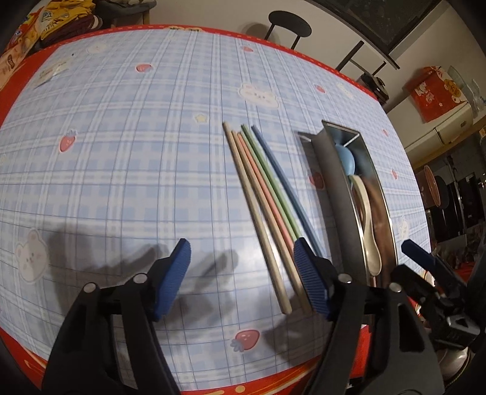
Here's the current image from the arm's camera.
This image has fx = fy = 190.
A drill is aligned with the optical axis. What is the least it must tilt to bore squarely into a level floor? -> 27 deg
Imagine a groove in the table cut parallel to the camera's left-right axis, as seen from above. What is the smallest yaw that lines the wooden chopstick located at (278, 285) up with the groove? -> 71 deg
